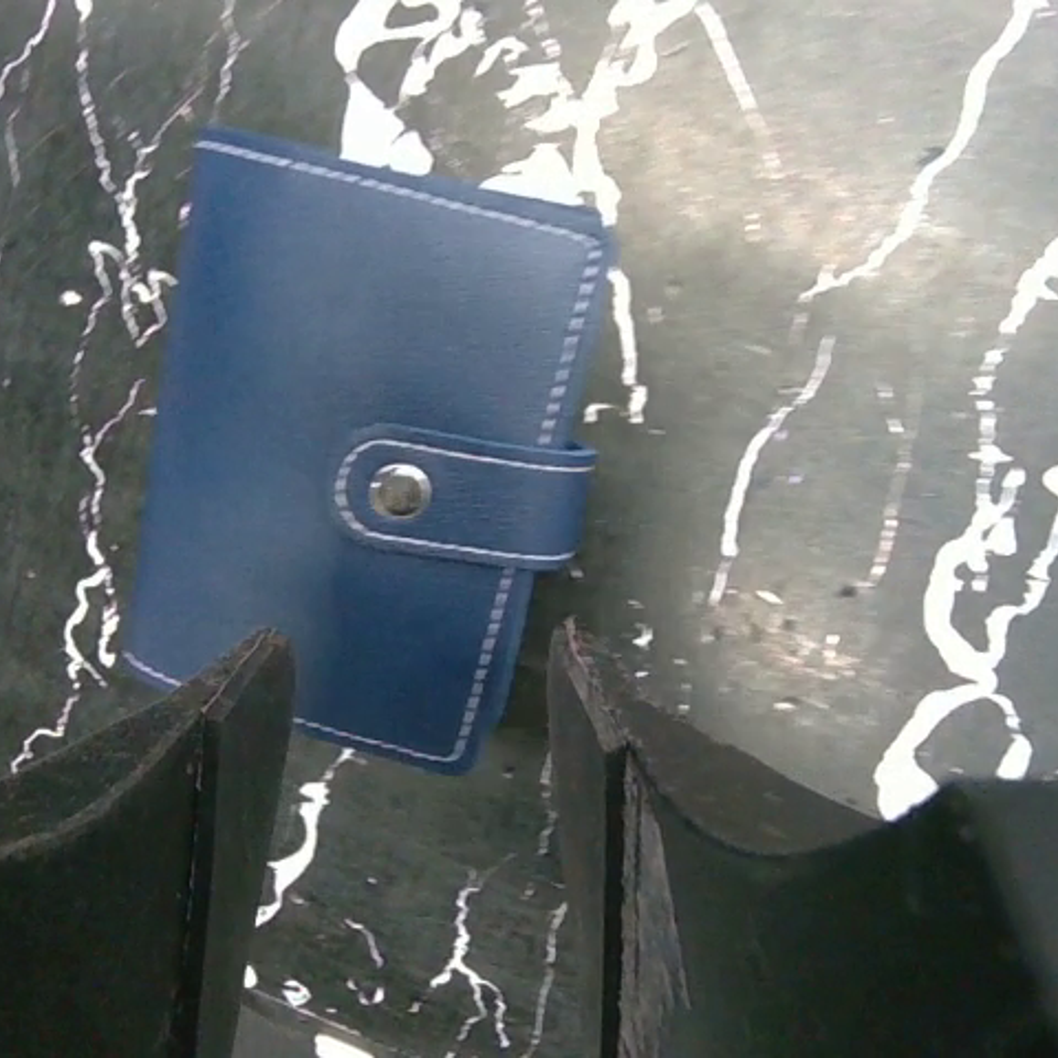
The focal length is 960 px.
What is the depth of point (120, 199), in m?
0.185
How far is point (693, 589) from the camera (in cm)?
18.8
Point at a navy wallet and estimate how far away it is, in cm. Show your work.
Location: (369, 461)
Opposite edges: (311, 735), (419, 177)
Apparent span = √((419 - 311)² + (735 - 177)²) = 568 px
Actual span ≈ 10.3 cm
Distance = focal length × actual span / apparent span = 960 × 10.3 / 568 = 17.4 cm
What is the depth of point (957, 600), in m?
0.182
